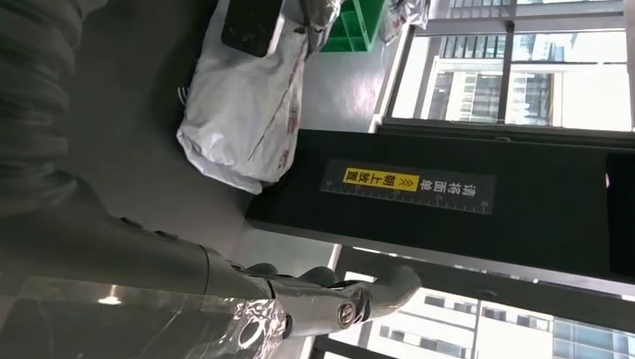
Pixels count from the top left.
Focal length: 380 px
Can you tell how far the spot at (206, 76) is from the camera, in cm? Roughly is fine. The depth is 39 cm.
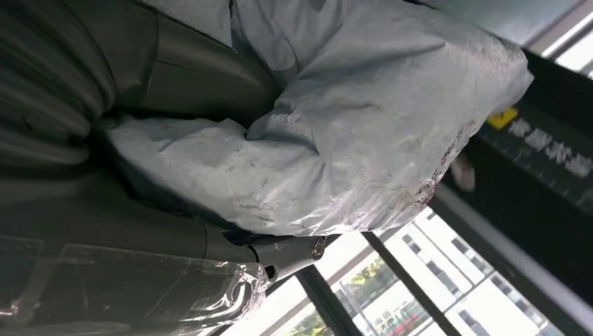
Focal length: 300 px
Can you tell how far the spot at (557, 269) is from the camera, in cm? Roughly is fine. The depth is 20 cm.
